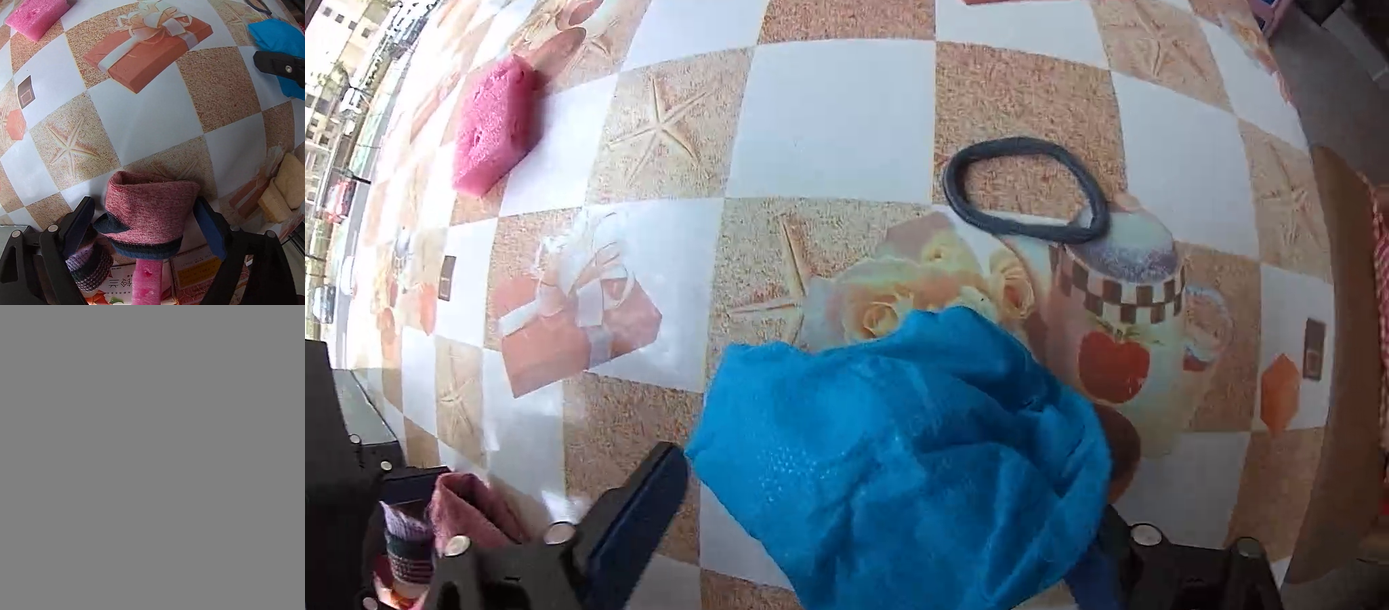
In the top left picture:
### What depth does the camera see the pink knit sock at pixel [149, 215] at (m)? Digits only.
0.081

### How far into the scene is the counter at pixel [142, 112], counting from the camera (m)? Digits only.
0.102

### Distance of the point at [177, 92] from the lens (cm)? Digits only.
10.0

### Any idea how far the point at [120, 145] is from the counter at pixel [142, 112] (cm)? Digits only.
3.0

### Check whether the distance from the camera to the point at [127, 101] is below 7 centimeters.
nope

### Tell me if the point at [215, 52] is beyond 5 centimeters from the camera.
yep

